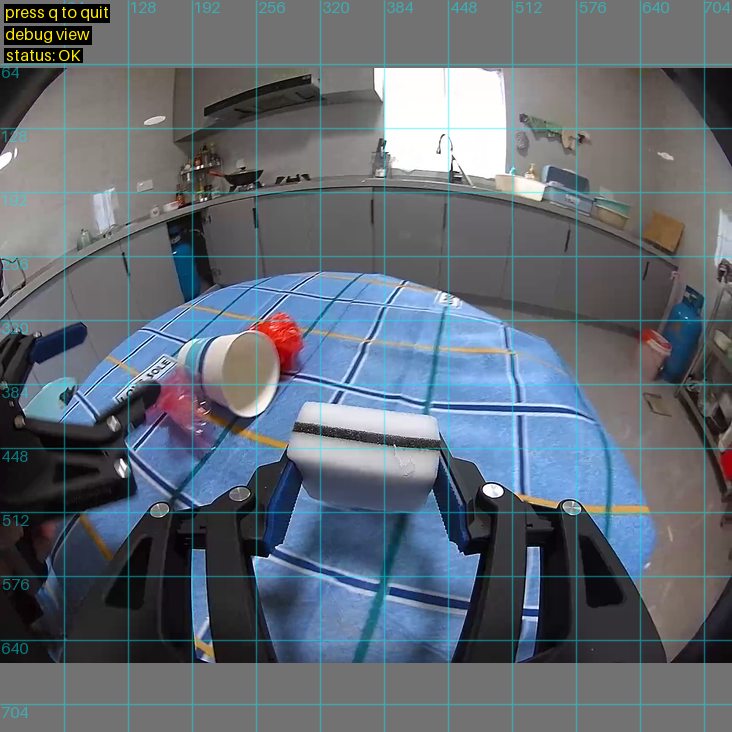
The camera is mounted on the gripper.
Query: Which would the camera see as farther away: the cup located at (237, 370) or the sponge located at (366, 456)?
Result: cup
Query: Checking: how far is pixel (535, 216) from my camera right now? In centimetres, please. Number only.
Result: 129.8
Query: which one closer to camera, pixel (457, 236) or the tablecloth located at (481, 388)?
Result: tablecloth located at (481, 388)
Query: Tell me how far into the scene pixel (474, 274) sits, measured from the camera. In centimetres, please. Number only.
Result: 163.7
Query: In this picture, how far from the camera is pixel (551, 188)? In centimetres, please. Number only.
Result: 132.8
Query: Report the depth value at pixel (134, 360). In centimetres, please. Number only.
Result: 29.0
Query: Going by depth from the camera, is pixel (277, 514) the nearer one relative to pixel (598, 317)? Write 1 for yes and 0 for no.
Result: 1
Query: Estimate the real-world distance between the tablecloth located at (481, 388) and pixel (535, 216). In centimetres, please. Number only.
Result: 169.4
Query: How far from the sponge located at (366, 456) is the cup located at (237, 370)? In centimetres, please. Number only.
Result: 15.8
